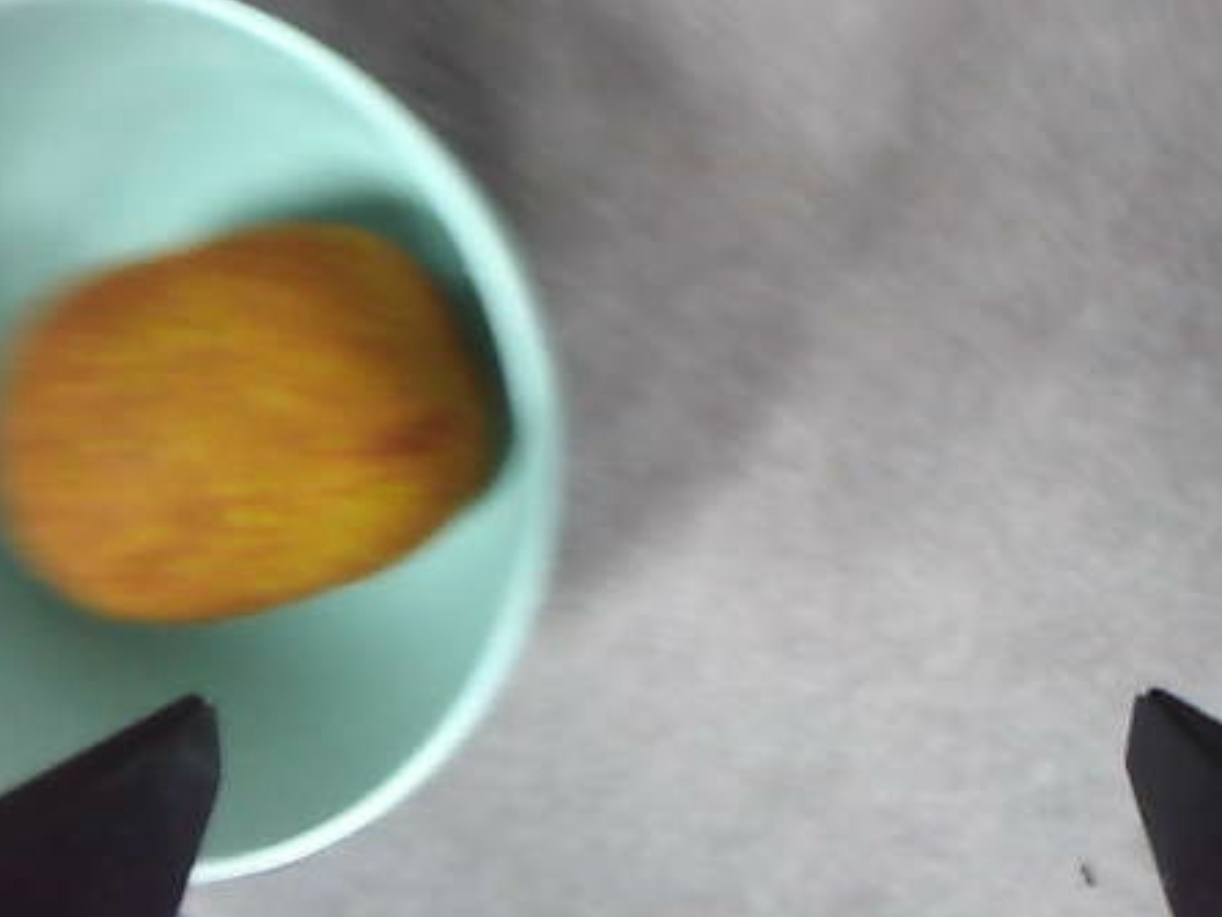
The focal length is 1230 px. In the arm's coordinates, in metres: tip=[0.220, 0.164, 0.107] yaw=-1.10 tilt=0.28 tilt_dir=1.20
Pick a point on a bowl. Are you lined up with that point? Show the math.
Bowl: at (6, 124)
Going straight down, the gripper lands at: (770, 535)
Error right in the image ≈ -0.106 m
Error up in the image ≈ 0.062 m
Image right, in the arm's axes = (cos(yaw), sin(yaw)) = (cos(-1.10), sin(-1.10)) = (0.454, -0.891)
Image up, in the arm's axes = (-sin(yaw), cos(yaw)) = (0.891, 0.454)
Move = error right × image right + error up × image up = -0.106 × (0.454, -0.891) + 0.062 × (0.891, 0.454) = (0.007, 0.123) m
Goal = tip + move = (0.220, 0.164) + (0.007, 0.123) = (0.227, 0.287) m
Length of the move = √(0.007² + 0.123²) = 0.123 m
Lined up (within 0.02 m)? 0.123 ≥ 0.02, so no
